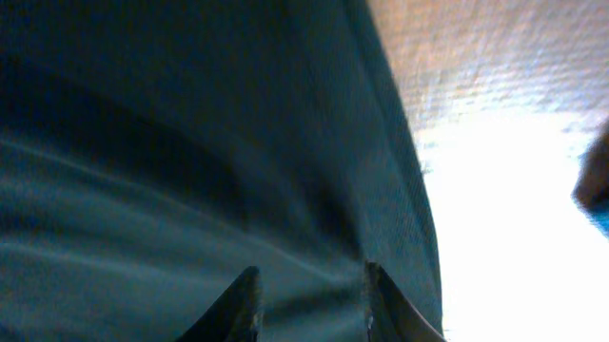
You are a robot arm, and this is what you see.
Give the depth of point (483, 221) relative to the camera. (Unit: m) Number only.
0.10
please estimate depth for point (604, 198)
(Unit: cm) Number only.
9
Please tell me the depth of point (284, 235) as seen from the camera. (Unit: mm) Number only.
116
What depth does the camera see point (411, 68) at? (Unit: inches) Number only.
3
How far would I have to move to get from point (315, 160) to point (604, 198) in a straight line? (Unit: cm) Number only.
9
